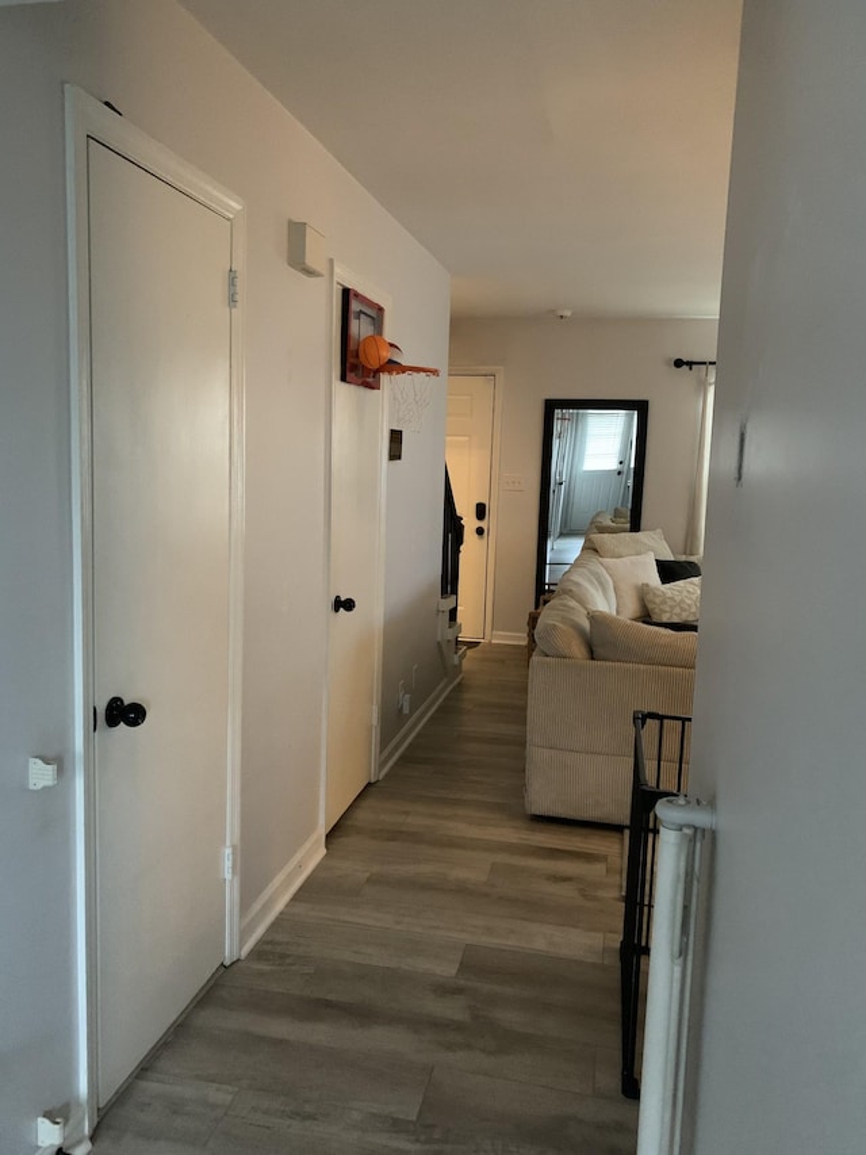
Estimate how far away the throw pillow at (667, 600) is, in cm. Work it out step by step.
Edges: (641, 598), (700, 598)
Real size ≈ 35.1 cm
Size in pixels = 700 − 641 = 59 px
Focal length ≈ 890 px
Distance from the camera = focal length × real size ÷ size in pixels = 890 × 35.1 ÷ 59 = 529.5 cm
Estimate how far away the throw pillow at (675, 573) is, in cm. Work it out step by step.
Edges: (657, 573), (698, 564)
Real size ≈ 28.7 cm
Size in pixels = √((698 − 657)² + (573 − 564)²) = 42 px
Distance from the camera = focal length × real size ÷ size in pixels = 890 × 28.7 ÷ 42 = 608.2 cm
